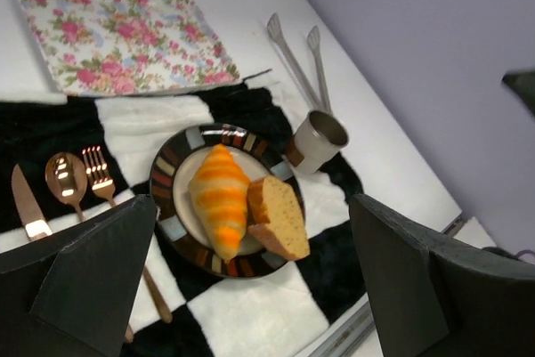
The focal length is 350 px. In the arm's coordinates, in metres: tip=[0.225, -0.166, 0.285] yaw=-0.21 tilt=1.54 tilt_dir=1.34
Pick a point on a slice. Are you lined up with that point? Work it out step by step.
Slice: pixel (280, 217)
Where the gripper would land if it went straight down: (130, 325)
Gap right in the picture ≈ 0.143 m
Gap up in the picture ≈ 0.128 m
Picture right, in the arm's axes = (cos(yaw), sin(yaw)) = (cos(-0.21), sin(-0.21)) = (0.978, -0.208)
Picture up, in the arm's axes = (-sin(yaw), cos(yaw)) = (0.208, 0.978)
Move = gap right * picture right + gap up * picture up = 0.143 * (0.978, -0.208) + 0.128 * (0.208, 0.978) = (0.166, 0.095) m
Target = tip + move = (0.225, -0.166) + (0.166, 0.095) = (0.391, -0.071) m
Length of the move = sqrt(0.166^2 + 0.095^2) = 0.191 m
Lined up (within 0.02 m)? 0.191 >= 0.02, so no
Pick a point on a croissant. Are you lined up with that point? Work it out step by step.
Croissant: pixel (219, 198)
Where the gripper would land if it went straight down: (130, 325)
Gap right in the picture ≈ 0.065 m
Gap up in the picture ≈ 0.138 m
Picture right, in the arm's axes = (cos(yaw), sin(yaw)) = (cos(-0.21), sin(-0.21)) = (0.978, -0.208)
Picture up, in the arm's axes = (-sin(yaw), cos(yaw)) = (0.208, 0.978)
Move = gap right * picture right + gap up * picture up = 0.065 * (0.978, -0.208) + 0.138 * (0.208, 0.978) = (0.092, 0.121) m
Target = tip + move = (0.225, -0.166) + (0.092, 0.121) = (0.317, -0.045) m
Length of the move = sqrt(0.092^2 + 0.121^2) = 0.152 m
Lined up (within 0.02 m)? 0.152 >= 0.02, so no
